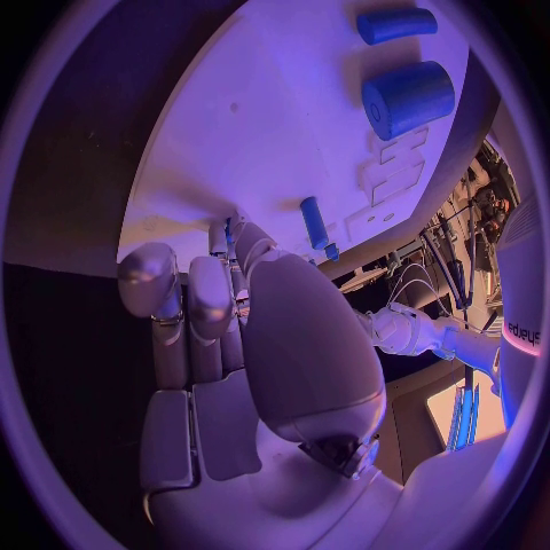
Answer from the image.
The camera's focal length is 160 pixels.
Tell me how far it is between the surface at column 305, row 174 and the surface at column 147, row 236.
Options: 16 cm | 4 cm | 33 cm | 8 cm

16 cm

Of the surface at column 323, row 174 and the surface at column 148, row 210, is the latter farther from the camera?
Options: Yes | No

No

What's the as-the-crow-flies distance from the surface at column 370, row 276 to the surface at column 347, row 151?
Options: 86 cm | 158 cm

158 cm

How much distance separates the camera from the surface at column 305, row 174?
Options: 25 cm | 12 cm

12 cm

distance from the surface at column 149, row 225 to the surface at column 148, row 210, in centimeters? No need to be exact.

2 cm

